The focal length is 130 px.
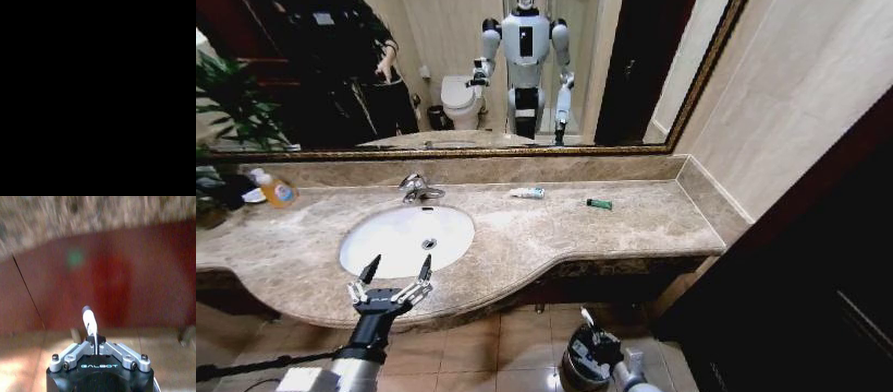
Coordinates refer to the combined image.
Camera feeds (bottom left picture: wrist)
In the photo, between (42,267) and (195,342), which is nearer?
(42,267)

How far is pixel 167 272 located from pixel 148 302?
11.5 centimetres

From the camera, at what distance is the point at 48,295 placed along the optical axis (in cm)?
51.9

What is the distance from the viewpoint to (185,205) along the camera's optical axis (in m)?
0.312

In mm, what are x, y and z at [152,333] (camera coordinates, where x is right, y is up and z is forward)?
(333, -182, 831)

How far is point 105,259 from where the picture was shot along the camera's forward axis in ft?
1.417

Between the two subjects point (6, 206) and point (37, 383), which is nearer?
point (6, 206)

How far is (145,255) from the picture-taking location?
42.4 cm

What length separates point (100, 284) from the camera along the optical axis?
48.6cm

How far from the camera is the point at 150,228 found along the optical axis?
1.246 ft

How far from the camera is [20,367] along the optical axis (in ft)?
2.565

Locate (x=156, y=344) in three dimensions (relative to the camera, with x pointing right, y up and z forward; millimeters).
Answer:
(334, -221, 788)

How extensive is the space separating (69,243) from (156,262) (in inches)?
10.96

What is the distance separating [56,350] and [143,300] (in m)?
0.582

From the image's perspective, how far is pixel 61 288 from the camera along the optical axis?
0.497m

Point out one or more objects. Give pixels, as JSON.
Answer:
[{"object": "small white tube", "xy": [89, 318]}]

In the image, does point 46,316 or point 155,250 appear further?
point 46,316

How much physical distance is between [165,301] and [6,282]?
61.6 cm
